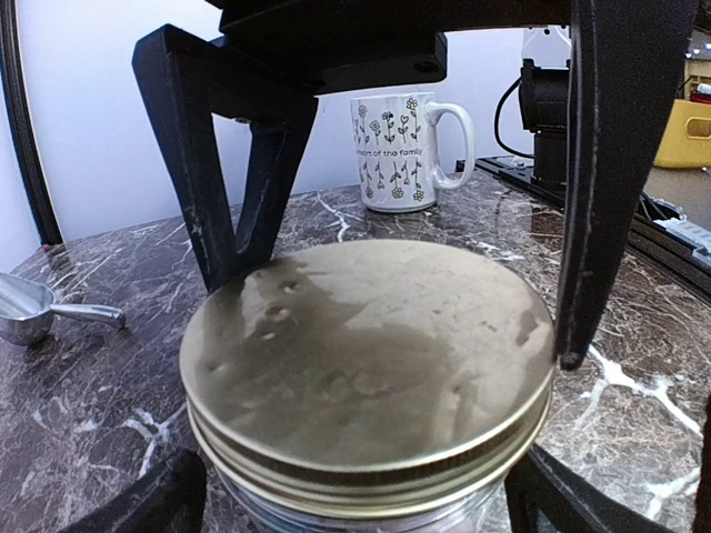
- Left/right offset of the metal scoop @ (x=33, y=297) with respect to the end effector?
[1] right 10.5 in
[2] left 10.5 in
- 2
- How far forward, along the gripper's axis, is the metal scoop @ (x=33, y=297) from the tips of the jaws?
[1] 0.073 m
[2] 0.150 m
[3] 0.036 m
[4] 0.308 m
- 2
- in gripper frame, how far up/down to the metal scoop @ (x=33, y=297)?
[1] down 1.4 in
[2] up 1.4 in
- 1
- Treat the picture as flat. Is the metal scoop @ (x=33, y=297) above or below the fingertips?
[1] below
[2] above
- 2
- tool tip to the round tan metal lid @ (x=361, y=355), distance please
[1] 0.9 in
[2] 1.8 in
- 2
